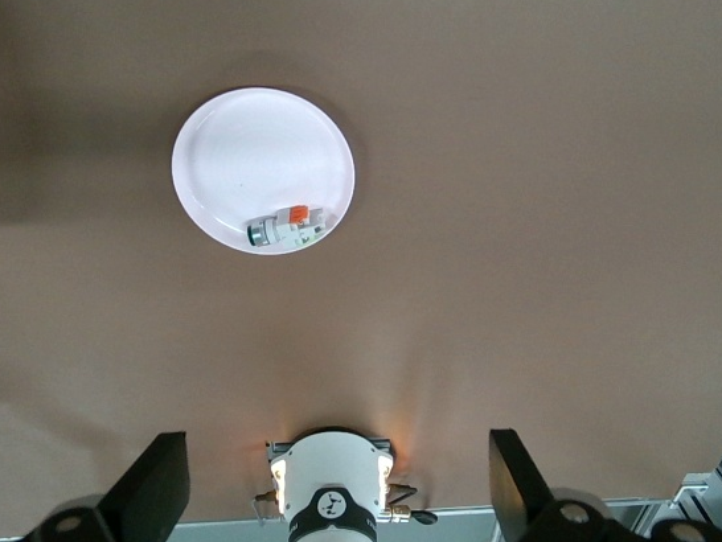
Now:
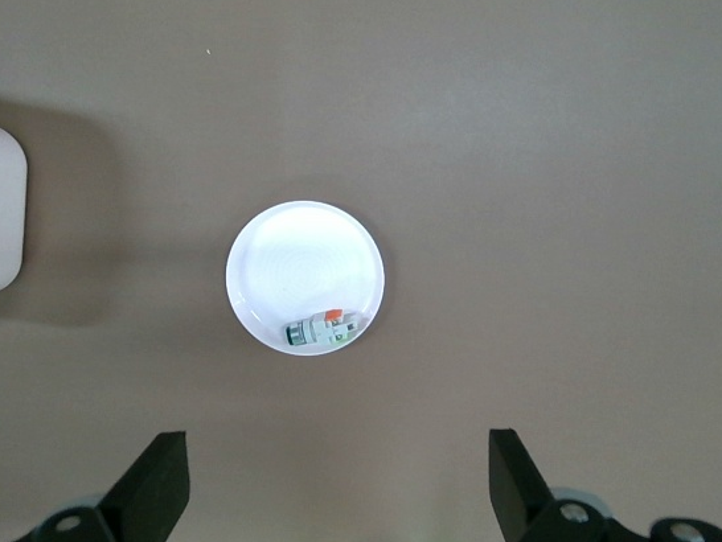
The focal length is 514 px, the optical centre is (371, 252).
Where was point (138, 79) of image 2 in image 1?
out of view
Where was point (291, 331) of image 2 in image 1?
[253, 231]
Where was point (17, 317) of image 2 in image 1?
out of view
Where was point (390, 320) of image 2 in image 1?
[361, 214]
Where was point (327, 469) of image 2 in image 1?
[297, 350]
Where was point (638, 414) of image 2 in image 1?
[600, 298]
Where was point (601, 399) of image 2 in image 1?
[567, 286]
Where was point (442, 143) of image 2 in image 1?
[428, 10]
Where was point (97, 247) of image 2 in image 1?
[5, 138]
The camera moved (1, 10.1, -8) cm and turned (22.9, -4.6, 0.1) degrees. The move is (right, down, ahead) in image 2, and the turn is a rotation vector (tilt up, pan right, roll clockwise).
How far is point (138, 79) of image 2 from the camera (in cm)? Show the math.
Same point in image 1: out of view, so can't triangulate
Depth ≈ 57.7 cm
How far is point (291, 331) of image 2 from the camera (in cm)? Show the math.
Same point in image 1: (253, 231)
Lens distortion: small
Corrected for the turn = (253, 231) rotated by (-22.9, 4.6, -0.1) degrees = (290, 444)
Disparity in y = 444 - 331 = 113 px
Pixels from centre = 444 - 252 = 192 px
Depth = (focal length · move down - pixels from centre · move ahead) / disparity = (514 · 10.1 - 192 · (-8)) / 113 = (5191.4 - (-1536)) / 113 = 6727.4 / 113 = 59.5 cm
